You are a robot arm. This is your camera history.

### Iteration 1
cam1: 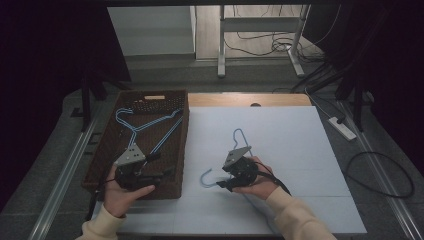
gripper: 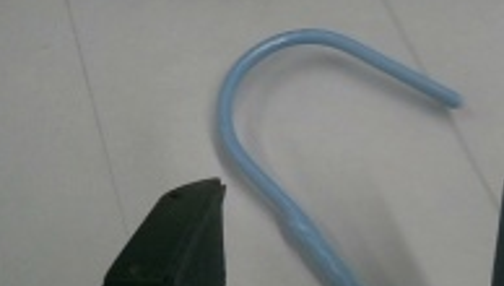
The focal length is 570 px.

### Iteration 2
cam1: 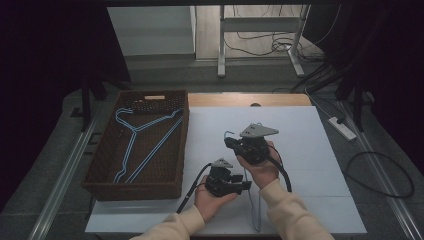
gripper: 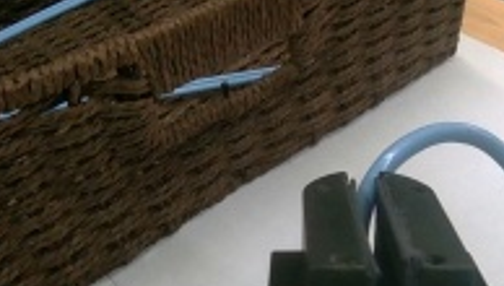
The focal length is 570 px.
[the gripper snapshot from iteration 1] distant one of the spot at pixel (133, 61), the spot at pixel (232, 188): the spot at pixel (133, 61)
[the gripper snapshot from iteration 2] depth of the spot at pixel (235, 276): 11 inches
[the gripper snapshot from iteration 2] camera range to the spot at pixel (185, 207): 11 inches
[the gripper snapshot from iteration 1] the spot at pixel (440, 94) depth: 6 inches
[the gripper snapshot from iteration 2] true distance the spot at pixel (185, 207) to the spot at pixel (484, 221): 6 inches
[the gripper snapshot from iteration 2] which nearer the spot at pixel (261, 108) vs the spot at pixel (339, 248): the spot at pixel (339, 248)
